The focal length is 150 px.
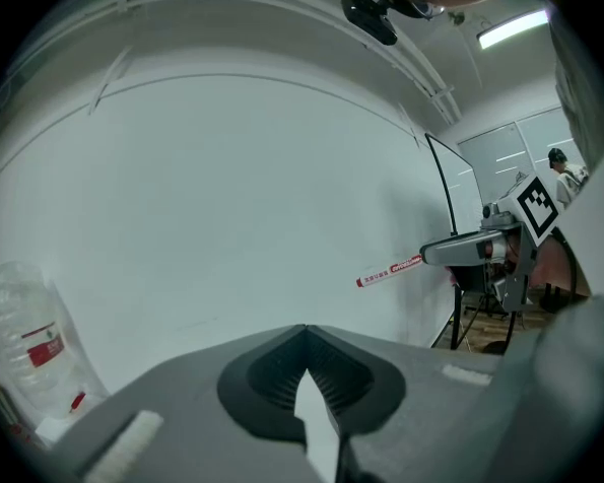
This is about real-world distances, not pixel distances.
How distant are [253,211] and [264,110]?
0.486 m

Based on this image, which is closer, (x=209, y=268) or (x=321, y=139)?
(x=209, y=268)

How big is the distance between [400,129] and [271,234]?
1544 millimetres

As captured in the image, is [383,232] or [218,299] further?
[383,232]

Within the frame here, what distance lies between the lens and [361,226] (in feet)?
2.298

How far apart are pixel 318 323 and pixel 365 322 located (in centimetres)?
27.5

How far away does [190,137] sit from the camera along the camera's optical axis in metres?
0.419

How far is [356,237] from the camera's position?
67.8 centimetres

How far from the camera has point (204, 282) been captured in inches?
16.03

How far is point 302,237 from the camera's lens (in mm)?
563

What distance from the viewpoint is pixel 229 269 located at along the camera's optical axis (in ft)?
1.462

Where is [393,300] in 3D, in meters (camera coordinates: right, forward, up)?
(0.518, 0.755, -0.334)

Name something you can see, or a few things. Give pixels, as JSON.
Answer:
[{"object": "marker", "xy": [390, 273]}]

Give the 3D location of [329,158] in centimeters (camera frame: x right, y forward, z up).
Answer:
(12.8, 66.7, 38.9)

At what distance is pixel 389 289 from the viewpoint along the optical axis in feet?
2.440

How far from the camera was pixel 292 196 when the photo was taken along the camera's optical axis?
566mm

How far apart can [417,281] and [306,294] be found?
870mm

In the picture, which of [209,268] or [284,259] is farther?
[284,259]
